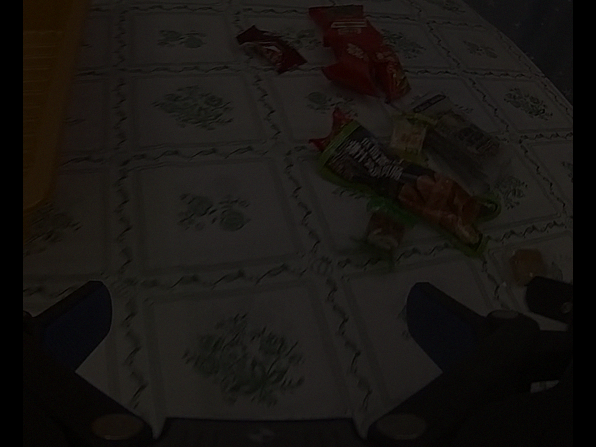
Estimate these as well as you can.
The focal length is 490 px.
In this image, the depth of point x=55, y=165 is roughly 7 inches.
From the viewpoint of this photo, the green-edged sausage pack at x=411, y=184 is 11 inches away.
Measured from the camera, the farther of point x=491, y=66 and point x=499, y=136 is point x=491, y=66.
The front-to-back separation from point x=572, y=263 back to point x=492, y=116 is 3 inches.
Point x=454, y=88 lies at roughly 15 inches from the camera.
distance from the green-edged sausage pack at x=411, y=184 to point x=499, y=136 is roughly 5 inches
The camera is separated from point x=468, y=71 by 16 inches.
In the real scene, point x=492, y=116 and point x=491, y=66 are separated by 3 inches, point to point.
